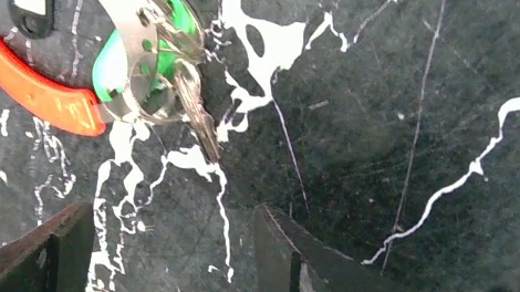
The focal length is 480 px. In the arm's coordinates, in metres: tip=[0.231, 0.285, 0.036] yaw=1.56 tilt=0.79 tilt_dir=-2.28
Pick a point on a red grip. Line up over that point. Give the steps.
Red grip: at (62, 105)
Spot straight below the gripper: (210, 187)
Gap right in the image ≈ -0.064 m
Gap up in the image ≈ 0.020 m
Image right, in the arm's axes = (cos(yaw), sin(yaw)) = (cos(1.56), sin(1.56)) = (0.011, 1.000)
Image up, in the arm's axes = (-sin(yaw), cos(yaw)) = (-1.000, 0.011)
Move = gap right * image right + gap up * image up = -0.064 * (0.011, 1.000) + 0.020 * (-1.000, 0.011) = (-0.021, -0.064) m
Goal = tip + move = (0.231, 0.285) + (-0.021, -0.064) = (0.210, 0.221) m
Distance to move = sqrt((-0.021)^2 + (-0.064)^2) = 0.067 m
Lined up before moving (within 0.02 m)? 0.067 >= 0.02, so no
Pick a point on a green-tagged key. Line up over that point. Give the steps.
Green-tagged key: at (111, 62)
Spot straight below the gripper: (210, 187)
Gap right in the image ≈ -0.033 m
Gap up in the image ≈ 0.041 m
Image right, in the arm's axes = (cos(yaw), sin(yaw)) = (cos(1.56), sin(1.56)) = (0.011, 1.000)
Image up, in the arm's axes = (-sin(yaw), cos(yaw)) = (-1.000, 0.011)
Move = gap right * image right + gap up * image up = -0.033 * (0.011, 1.000) + 0.041 * (-1.000, 0.011) = (-0.041, -0.033) m
Goal = tip + move = (0.231, 0.285) + (-0.041, -0.033) = (0.190, 0.252) m
Distance to move = sqrt((-0.041)^2 + (-0.033)^2) = 0.053 m
Lined up before moving (within 0.02 m)? 0.053 >= 0.02, so no
